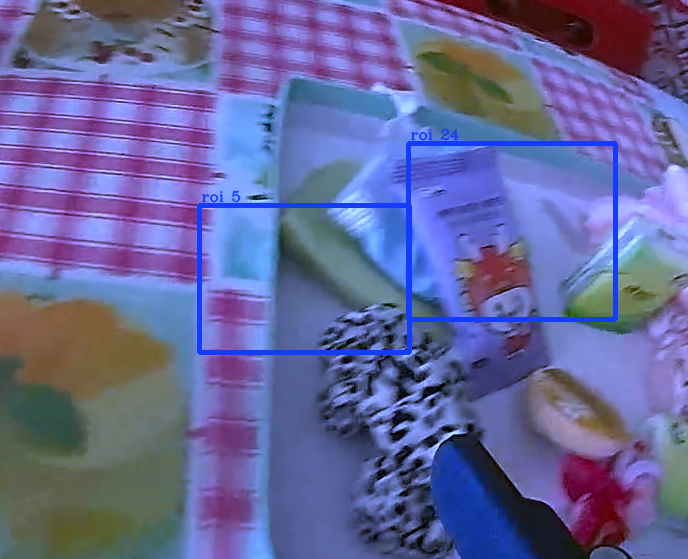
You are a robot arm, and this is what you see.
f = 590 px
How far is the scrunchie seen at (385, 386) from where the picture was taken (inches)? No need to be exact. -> 7 in
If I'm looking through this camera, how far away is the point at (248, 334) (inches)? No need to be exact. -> 9 in
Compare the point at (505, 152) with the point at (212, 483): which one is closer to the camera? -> the point at (212, 483)
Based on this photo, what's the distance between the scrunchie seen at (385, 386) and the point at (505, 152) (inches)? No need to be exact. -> 7 in
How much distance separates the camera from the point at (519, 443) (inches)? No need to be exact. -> 9 in
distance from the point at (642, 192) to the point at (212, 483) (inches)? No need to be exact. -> 12 in
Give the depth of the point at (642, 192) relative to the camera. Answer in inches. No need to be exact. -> 14 in
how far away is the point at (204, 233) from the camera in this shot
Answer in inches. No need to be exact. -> 10 in
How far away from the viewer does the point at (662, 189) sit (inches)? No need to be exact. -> 12 in
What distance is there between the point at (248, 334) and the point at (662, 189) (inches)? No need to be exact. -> 10 in
